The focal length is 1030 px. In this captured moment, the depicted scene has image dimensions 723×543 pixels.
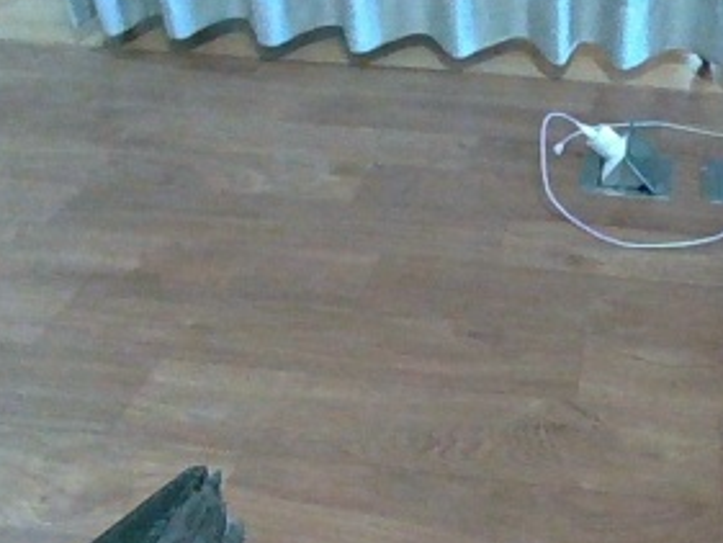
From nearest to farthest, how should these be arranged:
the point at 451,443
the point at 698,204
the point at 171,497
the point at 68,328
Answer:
the point at 171,497
the point at 451,443
the point at 68,328
the point at 698,204

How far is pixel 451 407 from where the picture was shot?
0.955m

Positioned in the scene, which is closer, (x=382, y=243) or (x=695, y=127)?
(x=382, y=243)

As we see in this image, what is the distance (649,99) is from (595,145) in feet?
0.822

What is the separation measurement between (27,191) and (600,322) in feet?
2.337

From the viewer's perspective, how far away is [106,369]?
103.3 centimetres

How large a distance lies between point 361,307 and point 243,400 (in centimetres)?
17.3

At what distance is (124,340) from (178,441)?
0.163 m

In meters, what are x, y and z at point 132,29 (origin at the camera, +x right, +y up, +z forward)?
(-0.354, 0.381, 1.718)

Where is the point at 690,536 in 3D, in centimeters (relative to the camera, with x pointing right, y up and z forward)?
(26.7, -21.7, 80.2)

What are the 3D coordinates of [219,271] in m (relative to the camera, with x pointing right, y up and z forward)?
(-0.149, -0.001, 1.157)

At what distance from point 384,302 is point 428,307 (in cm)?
4.7

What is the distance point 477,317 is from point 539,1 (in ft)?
2.176

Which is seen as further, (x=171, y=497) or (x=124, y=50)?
(x=124, y=50)

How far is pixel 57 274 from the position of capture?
116.7cm

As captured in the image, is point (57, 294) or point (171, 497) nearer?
point (171, 497)

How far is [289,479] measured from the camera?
89.5cm

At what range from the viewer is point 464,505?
852 mm

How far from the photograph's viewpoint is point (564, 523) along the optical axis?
2.709 ft

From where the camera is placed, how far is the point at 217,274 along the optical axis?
1152mm

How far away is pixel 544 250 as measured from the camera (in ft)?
3.826

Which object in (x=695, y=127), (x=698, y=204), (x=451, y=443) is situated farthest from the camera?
(x=695, y=127)

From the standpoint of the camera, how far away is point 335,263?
116.2 cm
